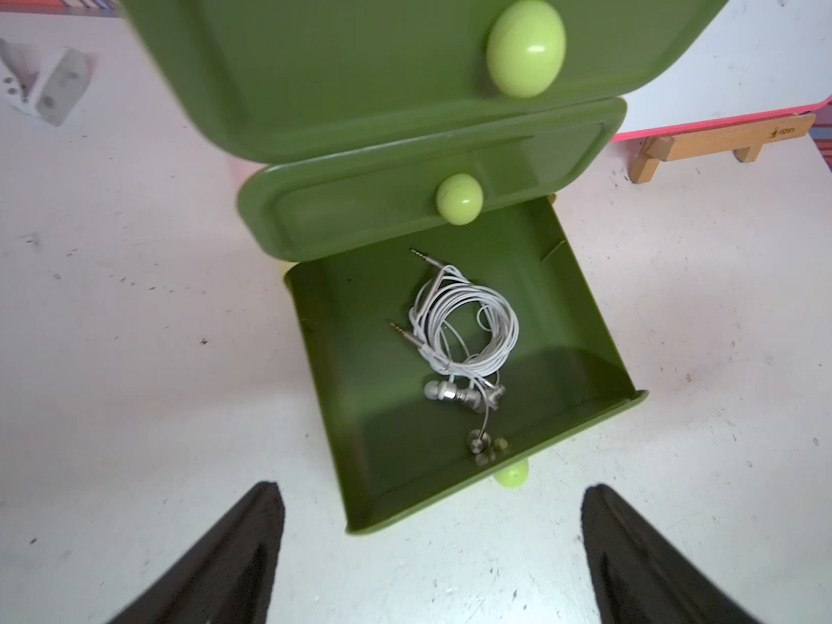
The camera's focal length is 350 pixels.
After a 10 inches push forward along its pointing axis, is the end effector still shy of the earbuds @ (442, 390)? No.
